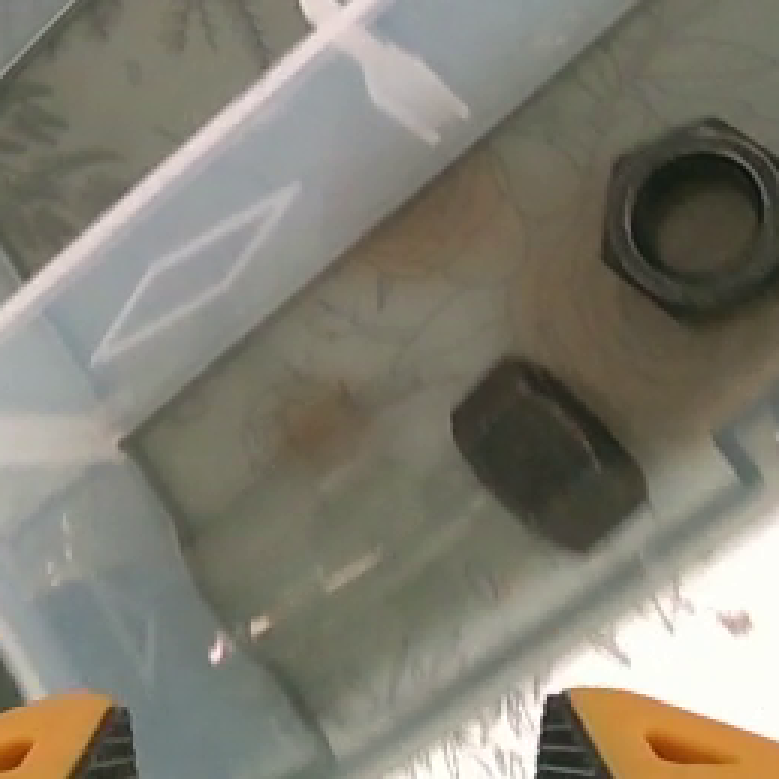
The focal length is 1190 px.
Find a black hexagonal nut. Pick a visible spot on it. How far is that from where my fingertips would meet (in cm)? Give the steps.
Where the fingertips would meet: at (339, 751), depth ≈ 9.4 cm
Black hexagonal nut: at (702, 155), depth ≈ 15.1 cm
Ahead = object depth - fingertip depth = 15.1 - 9.4 = 5.7 cm
Right of the fingertips ≈ 4.6 cm
Down from the fingertips ≈ -5.5 cm
Total distance = sqrt(ahead^2 + right^2 + down^2) = sqrt(5.7^2 + 4.6^2 + (-5.5)^2) = 9.2 cm
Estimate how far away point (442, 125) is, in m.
0.163
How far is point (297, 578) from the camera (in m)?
0.182
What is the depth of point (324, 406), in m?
0.183
